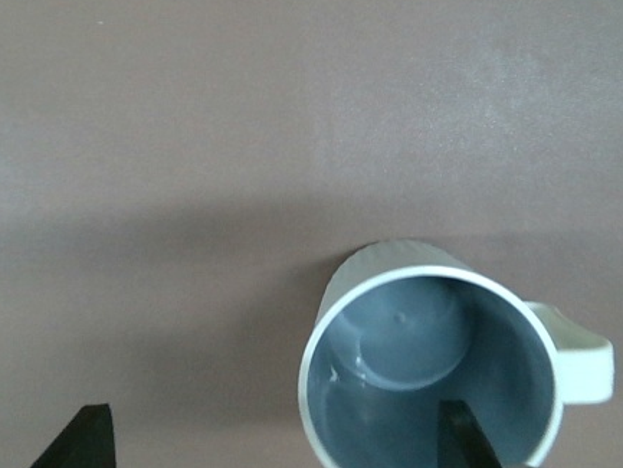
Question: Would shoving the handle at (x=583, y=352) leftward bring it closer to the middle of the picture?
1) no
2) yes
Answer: 2

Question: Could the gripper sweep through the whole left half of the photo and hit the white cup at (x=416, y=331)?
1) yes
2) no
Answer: 2

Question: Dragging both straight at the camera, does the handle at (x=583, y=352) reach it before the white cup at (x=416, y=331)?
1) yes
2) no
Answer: 1

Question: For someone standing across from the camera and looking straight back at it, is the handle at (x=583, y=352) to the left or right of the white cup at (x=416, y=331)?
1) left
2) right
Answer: 1

